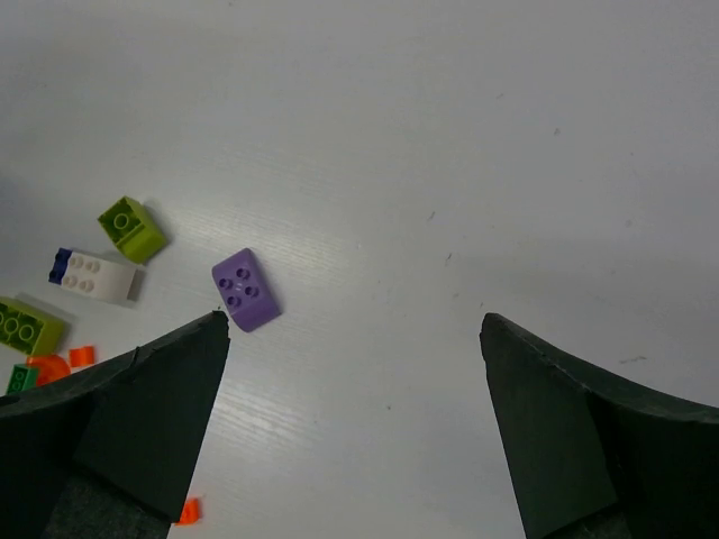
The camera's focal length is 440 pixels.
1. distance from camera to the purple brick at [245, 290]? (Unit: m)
It's 0.343m away.
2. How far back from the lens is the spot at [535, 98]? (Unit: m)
It's roughly 0.356m from the lens.
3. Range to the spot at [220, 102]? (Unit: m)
0.395m, roughly.
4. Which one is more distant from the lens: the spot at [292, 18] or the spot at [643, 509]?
The spot at [292, 18] is farther.
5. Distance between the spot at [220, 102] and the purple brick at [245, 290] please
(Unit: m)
It comes to 0.178m.
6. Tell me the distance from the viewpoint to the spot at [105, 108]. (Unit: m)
0.411m from the camera.
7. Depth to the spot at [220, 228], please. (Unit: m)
Approximately 0.376m.
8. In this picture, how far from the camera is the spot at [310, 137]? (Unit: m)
Its depth is about 0.378m.
